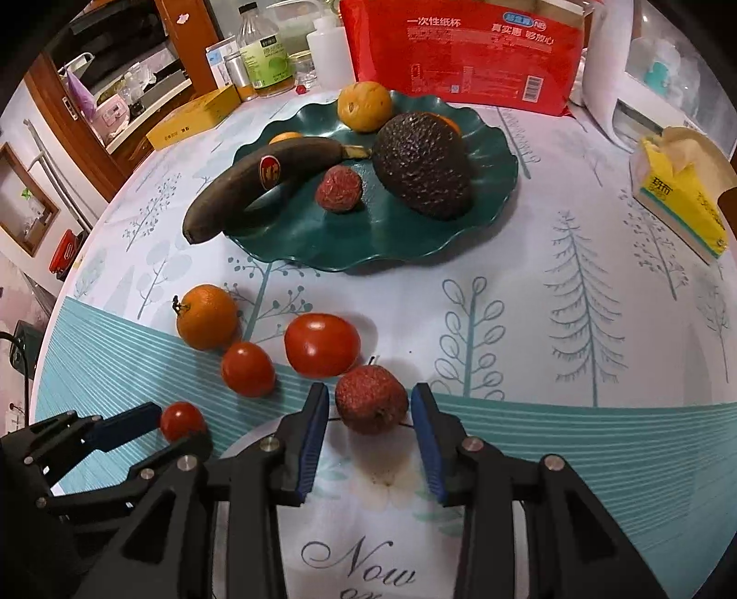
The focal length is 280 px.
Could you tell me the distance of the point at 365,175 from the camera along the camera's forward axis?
7.71 inches

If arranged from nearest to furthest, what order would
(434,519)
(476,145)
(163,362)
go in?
1. (434,519)
2. (163,362)
3. (476,145)

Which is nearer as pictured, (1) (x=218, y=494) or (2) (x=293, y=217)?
(1) (x=218, y=494)

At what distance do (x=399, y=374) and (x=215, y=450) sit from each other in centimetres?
11.4

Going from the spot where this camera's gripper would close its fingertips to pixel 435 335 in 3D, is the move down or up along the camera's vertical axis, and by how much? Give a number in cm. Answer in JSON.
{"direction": "up", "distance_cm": 2.7}

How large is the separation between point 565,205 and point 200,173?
1.246ft

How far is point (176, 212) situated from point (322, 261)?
8.55 inches

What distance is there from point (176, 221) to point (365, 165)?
19.6cm

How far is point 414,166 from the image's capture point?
0.452 ft

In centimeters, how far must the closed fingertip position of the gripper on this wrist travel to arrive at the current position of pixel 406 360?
2.5

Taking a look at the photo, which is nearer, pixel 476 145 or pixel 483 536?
pixel 483 536

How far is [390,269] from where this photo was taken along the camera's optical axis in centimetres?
16.5

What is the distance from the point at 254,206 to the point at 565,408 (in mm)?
240

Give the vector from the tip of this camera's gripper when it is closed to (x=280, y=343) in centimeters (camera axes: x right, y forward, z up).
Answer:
(-5.2, 2.4, 2.1)

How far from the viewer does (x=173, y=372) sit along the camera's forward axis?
0.15m

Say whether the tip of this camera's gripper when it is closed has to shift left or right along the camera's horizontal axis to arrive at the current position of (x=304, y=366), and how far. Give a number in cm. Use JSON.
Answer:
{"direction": "left", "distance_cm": 3.1}

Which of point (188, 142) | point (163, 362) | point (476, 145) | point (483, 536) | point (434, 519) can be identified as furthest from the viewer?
point (188, 142)

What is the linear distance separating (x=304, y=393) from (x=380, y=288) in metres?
0.07

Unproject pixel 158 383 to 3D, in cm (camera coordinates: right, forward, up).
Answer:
(-14.8, 15.3, -4.6)

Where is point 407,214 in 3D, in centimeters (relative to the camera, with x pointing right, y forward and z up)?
(2.5, 17.4, 6.7)

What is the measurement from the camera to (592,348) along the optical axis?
0.416ft

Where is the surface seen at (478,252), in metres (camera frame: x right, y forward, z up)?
(0.067, 0.162, 0.040)

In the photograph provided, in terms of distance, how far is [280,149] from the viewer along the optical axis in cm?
16.9

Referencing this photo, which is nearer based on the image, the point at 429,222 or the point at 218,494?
the point at 218,494

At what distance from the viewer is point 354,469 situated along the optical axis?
121 millimetres

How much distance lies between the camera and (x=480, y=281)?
0.15 metres

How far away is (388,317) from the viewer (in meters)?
0.15
